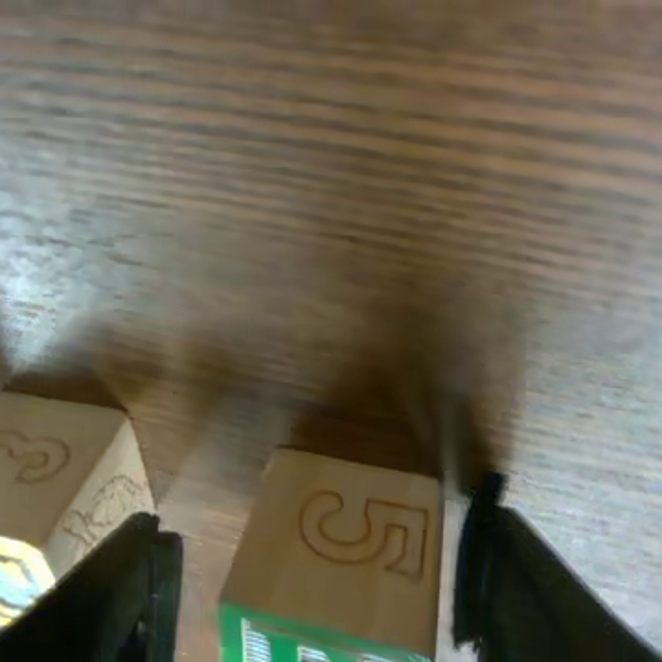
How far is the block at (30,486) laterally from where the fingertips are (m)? left 0.041 m
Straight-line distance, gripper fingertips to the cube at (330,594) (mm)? approximately 16 mm
